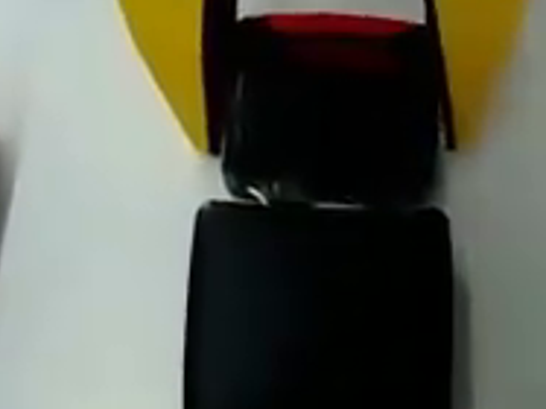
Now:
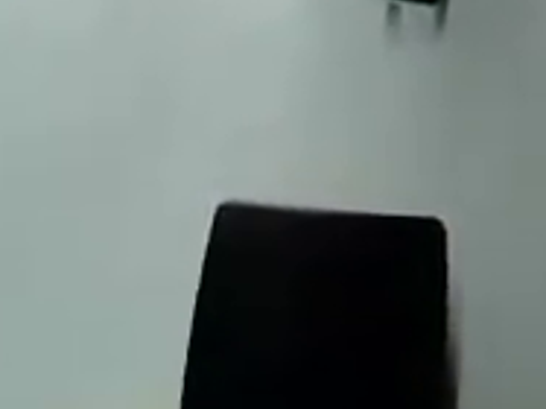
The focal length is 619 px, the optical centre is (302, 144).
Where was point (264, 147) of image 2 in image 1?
out of view
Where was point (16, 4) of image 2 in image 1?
out of view
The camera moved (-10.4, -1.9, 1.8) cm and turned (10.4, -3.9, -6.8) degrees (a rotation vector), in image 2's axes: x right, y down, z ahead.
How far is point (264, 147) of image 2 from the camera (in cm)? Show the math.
Match in image 1: out of view, so can't triangulate
Depth ≈ 17.5 cm
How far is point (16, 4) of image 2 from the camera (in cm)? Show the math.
Match in image 1: out of view, so can't triangulate
Depth ≈ 22.1 cm
